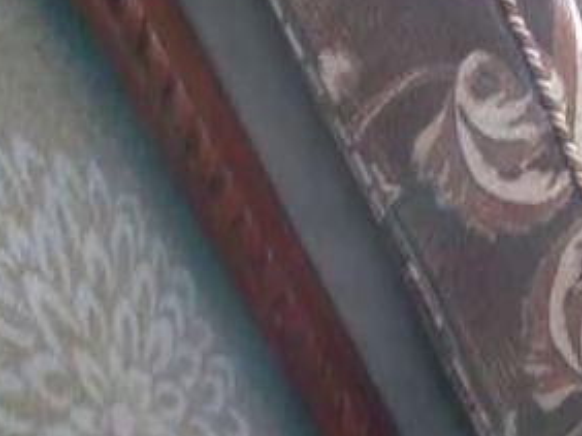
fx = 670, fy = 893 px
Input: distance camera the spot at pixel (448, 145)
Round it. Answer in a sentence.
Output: In this image, the depth of the spot at pixel (448, 145) is roughly 0.58m.
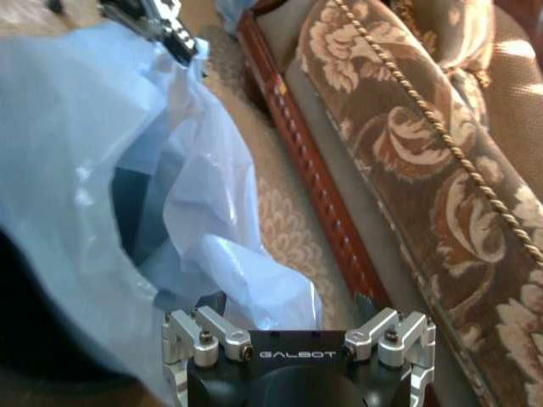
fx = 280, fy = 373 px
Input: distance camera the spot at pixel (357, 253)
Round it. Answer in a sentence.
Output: In this image, the depth of the spot at pixel (357, 253) is roughly 0.72m.
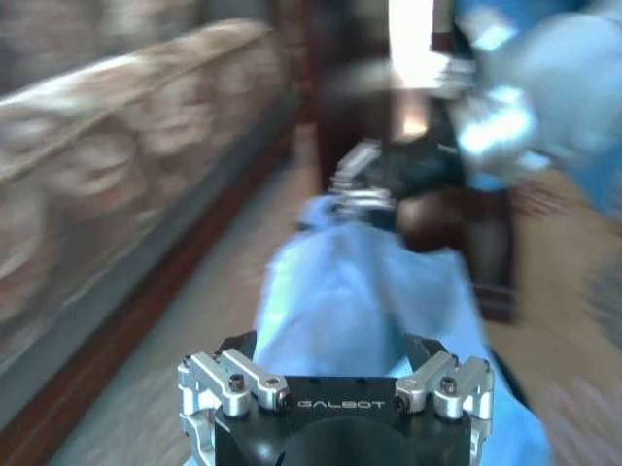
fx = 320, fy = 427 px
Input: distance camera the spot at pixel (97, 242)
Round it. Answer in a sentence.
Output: In this image, the depth of the spot at pixel (97, 242) is roughly 0.53m.
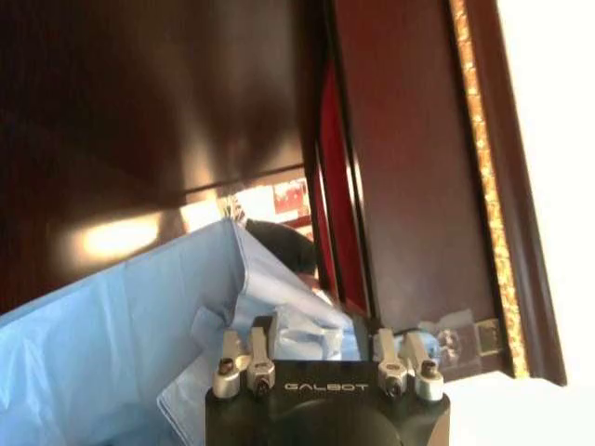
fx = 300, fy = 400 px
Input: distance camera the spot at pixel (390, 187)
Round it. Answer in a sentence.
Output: In this image, the depth of the spot at pixel (390, 187) is roughly 0.34m.
